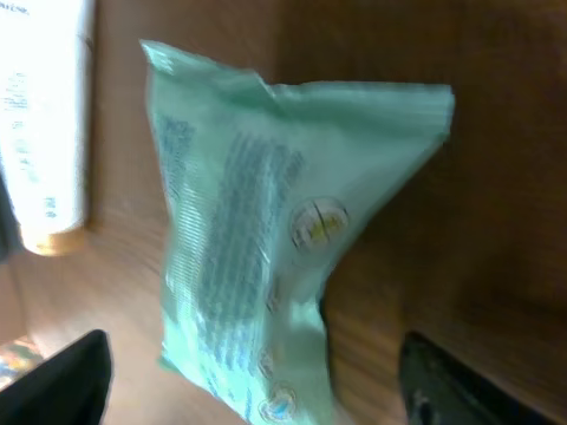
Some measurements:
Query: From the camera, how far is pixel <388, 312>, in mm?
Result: I'd say 116mm.
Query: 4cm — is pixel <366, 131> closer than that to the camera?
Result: no
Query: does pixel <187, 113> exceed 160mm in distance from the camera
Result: no
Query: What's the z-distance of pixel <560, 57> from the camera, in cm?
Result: Looks like 7.5cm.
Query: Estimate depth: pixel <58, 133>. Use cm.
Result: Pixel <58, 133> sits about 23.3cm away.
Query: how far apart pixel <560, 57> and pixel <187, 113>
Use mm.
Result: About 79mm apart.
